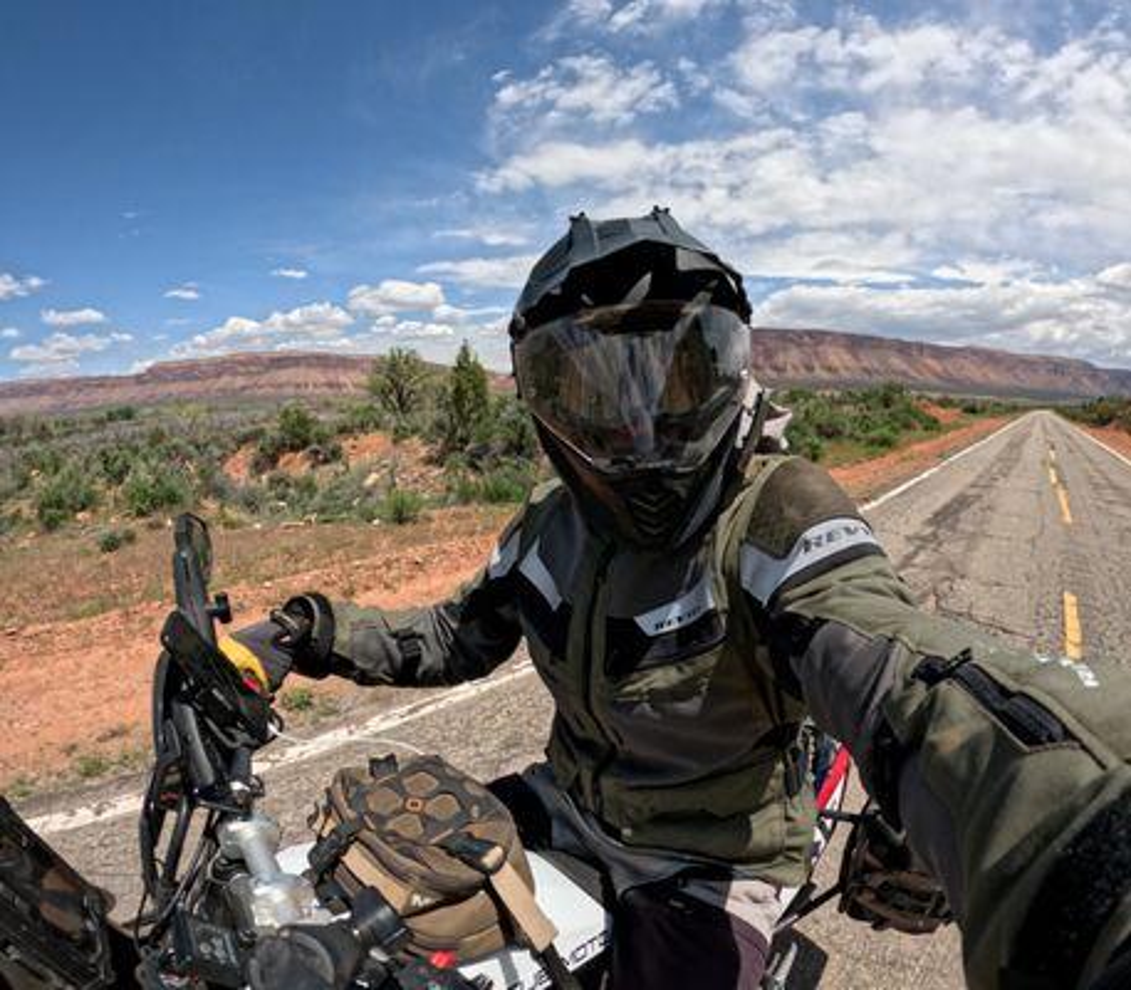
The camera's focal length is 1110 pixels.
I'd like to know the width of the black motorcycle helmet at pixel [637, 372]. That'd be about 250 mm.
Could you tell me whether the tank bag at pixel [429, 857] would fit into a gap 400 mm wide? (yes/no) Yes.
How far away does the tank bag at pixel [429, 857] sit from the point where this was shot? Close to 1060 mm.
